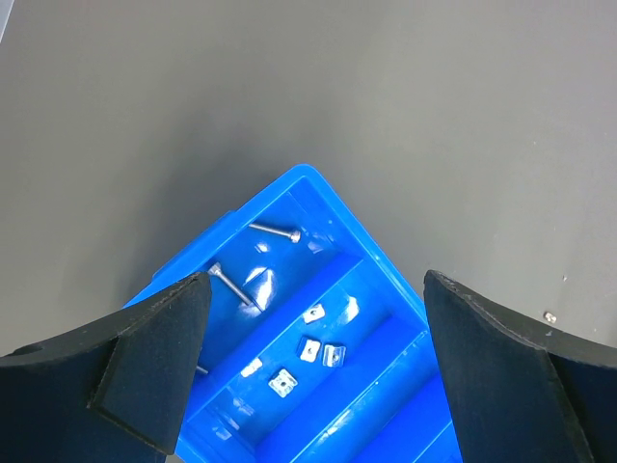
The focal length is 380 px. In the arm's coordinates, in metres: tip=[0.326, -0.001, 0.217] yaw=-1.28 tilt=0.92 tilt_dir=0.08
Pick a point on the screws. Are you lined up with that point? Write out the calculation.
Screws: pixel (277, 231)
Going straight down, the gripper lands at: (261, 258)
Gap right in the picture ~ 0.012 m
Gap up in the picture ~ 0.023 m
Picture right, in the arm's axes = (cos(yaw), sin(yaw)) = (cos(-1.28), sin(-1.28)) = (0.287, -0.958)
Picture up, in the arm's axes = (-sin(yaw), cos(yaw)) = (0.958, 0.287)
Move = gap right * picture right + gap up * picture up = 0.012 * (0.287, -0.958) + 0.023 * (0.958, 0.287) = (0.025, -0.005) m
Target = tip + move = (0.326, -0.001) + (0.025, -0.005) = (0.351, -0.006) m
Distance to move = sqrt(0.025**2 + (-0.005)**2) = 0.025 m
Lined up (within 0.02 m)? 0.025 >= 0.02, so no
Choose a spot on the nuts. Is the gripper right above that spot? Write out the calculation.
Nuts: pixel (308, 349)
Going straight down, the gripper lands at: (261, 258)
Gap right in the picture ~ 0.042 m
Gap up in the picture ~ -0.084 m
Picture right, in the arm's axes = (cos(yaw), sin(yaw)) = (cos(-1.28), sin(-1.28)) = (0.287, -0.958)
Picture up, in the arm's axes = (-sin(yaw), cos(yaw)) = (0.958, 0.287)
Move = gap right * picture right + gap up * picture up = 0.042 * (0.287, -0.958) + (-0.084) * (0.958, 0.287) = (-0.068, -0.064) m
Target = tip + move = (0.326, -0.001) + (-0.068, -0.064) = (0.258, -0.065) m
Distance to move = sqrt((-0.068)**2 + (-0.064)**2) = 0.093 m
Lined up (within 0.02 m)? 0.093 >= 0.02, so no
